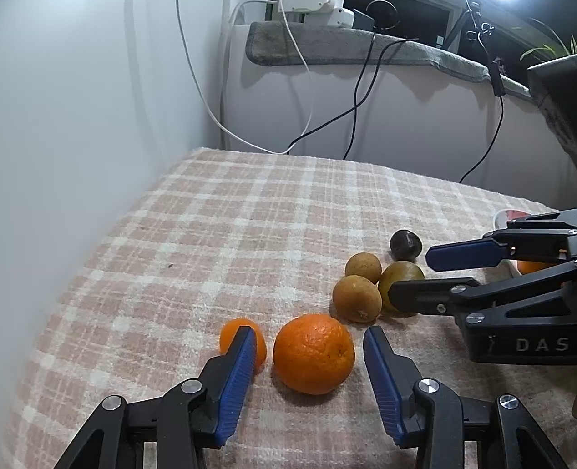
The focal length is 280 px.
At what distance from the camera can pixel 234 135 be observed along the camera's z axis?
0.466m

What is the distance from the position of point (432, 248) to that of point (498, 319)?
4.17 inches

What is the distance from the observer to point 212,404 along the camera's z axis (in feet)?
0.225

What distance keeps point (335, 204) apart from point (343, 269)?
88 mm

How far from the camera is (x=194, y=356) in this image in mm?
133

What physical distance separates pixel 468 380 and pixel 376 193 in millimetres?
207

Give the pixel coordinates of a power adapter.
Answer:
[311,2]

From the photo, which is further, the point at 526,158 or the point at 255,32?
the point at 526,158

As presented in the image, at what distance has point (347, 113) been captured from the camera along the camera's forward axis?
0.453m

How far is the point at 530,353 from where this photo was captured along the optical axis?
0.061 metres

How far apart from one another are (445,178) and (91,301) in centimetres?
59.1

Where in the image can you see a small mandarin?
[230,331]

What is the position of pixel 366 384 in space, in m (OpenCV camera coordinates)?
(0.039, 0.076, 0.124)

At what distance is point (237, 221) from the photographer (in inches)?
9.21

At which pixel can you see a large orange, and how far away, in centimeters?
[313,357], 10.7 centimeters

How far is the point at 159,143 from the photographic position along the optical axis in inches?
11.71

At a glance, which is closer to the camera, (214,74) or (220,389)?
(220,389)

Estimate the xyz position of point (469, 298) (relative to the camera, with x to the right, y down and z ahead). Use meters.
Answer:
(0.075, 0.025, 0.096)

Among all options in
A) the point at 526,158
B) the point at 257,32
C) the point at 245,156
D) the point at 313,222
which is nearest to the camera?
the point at 313,222

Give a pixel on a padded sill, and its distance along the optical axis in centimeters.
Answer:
(361, 51), 38.1 centimeters

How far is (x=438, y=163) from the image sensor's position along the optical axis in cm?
48.3

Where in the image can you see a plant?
(571, 50)
